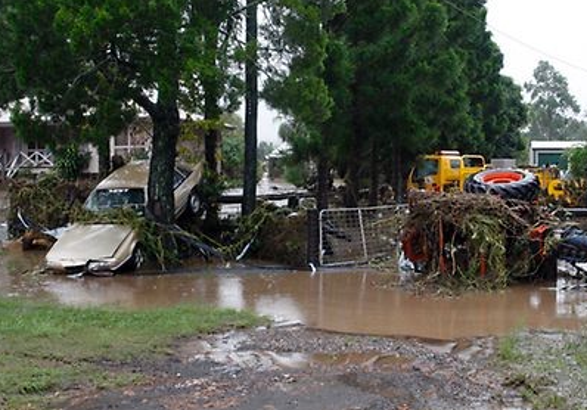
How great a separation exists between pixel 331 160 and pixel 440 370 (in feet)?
38.0

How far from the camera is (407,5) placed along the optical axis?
1737 centimetres

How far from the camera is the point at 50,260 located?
49.3ft

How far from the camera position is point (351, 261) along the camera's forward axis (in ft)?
52.0

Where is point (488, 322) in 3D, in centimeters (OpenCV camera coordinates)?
(243, 146, 990)

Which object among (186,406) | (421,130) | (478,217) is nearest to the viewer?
(186,406)

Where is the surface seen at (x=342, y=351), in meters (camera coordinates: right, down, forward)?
(0.50, 1.49, 8.19)

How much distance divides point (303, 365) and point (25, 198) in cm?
1476

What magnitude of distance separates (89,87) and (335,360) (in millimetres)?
9025

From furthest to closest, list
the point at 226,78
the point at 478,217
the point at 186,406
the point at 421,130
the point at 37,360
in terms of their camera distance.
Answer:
1. the point at 421,130
2. the point at 226,78
3. the point at 478,217
4. the point at 37,360
5. the point at 186,406

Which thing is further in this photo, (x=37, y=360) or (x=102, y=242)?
(x=102, y=242)

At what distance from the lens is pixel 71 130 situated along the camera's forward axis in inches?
623

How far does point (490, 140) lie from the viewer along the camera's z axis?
36288 millimetres

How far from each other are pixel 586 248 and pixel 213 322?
6401 millimetres

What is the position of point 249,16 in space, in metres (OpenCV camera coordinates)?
(-0.85, -3.70, 15.87)

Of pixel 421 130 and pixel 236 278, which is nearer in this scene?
pixel 236 278

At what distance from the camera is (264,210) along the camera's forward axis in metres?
17.6

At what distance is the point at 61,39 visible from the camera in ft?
46.3

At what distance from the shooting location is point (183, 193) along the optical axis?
710 inches

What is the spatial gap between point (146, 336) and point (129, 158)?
20.2 metres

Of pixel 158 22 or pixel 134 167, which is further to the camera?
pixel 134 167

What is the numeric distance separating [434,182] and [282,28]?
13.7 meters

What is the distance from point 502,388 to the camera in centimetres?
658
